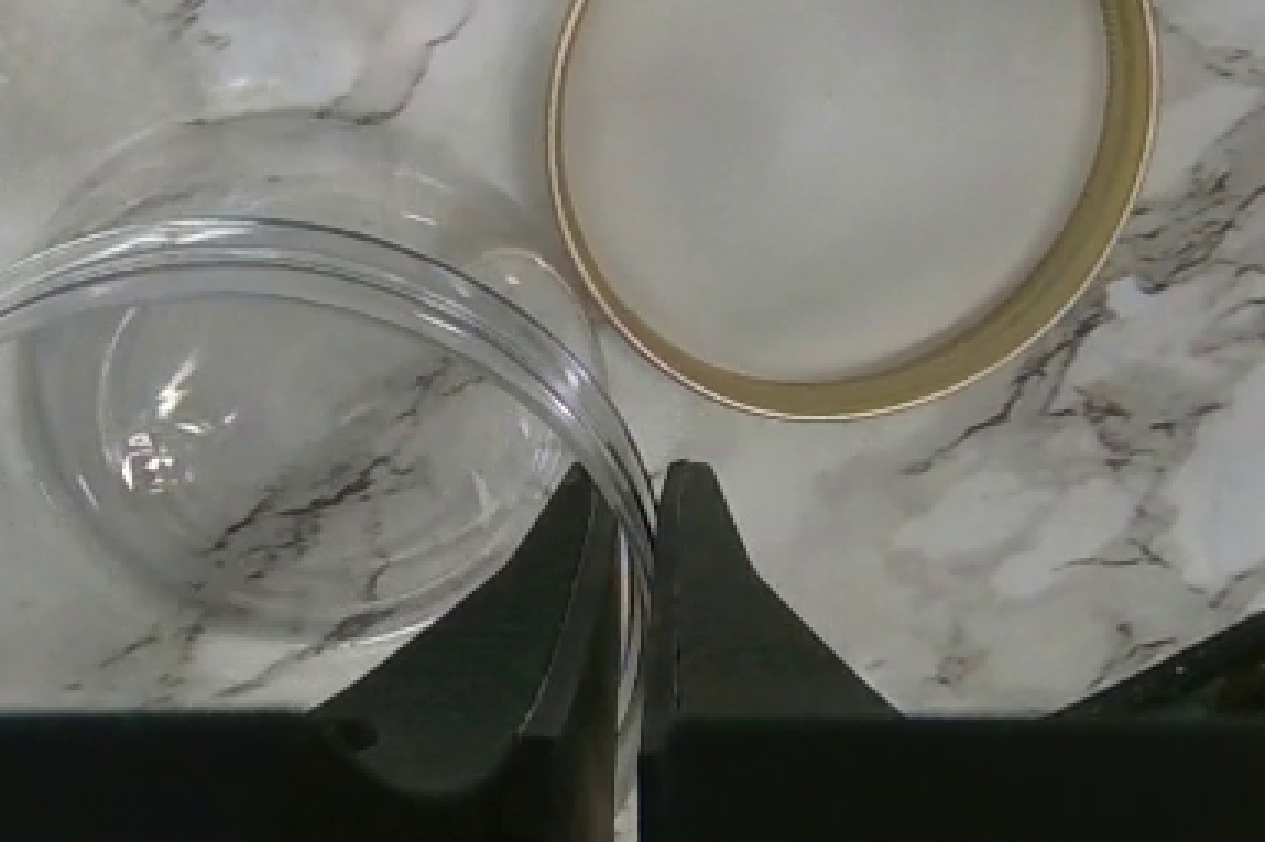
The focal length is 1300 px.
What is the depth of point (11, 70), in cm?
15.9
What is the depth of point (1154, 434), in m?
0.215
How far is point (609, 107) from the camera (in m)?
0.176
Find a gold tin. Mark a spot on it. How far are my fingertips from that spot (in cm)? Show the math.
Where the fingertips would meet: pixel (645, 491), depth ≈ 14.9 cm
Gold tin: pixel (1005, 328), depth ≈ 20.0 cm
Forward = object depth - fingertip depth = 20.0 - 14.9 = 5.1 cm
Right of the fingertips ≈ 5.3 cm
Down from the fingertips ≈ -1.9 cm
Straight-line distance = √(forward² + right² + down²) = √(5.1² + 5.3² + (-1.9)²) = 7.6 cm
